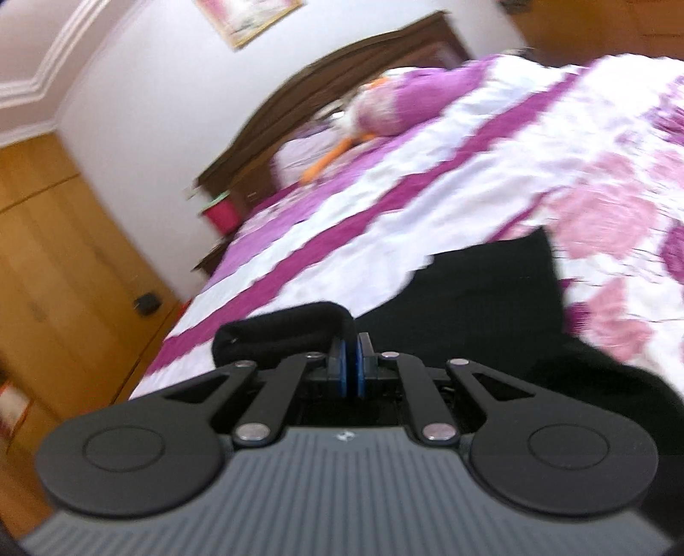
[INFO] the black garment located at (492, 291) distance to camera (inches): 9.7
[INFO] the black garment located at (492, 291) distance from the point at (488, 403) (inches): 8.1
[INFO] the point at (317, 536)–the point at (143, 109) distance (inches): 107.9
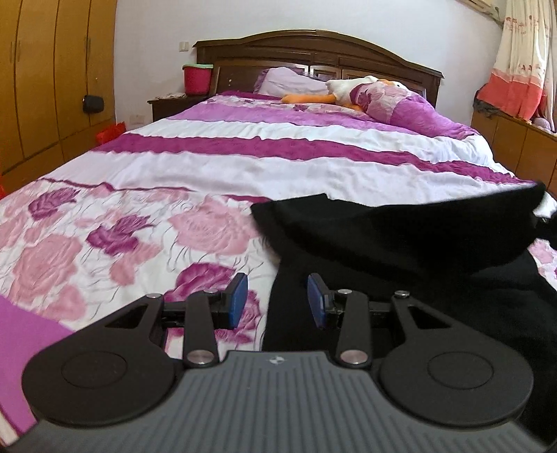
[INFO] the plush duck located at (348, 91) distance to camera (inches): 54.3
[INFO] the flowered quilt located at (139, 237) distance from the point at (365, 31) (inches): 90.0
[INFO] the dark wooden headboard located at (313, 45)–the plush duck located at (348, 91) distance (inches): 29.5
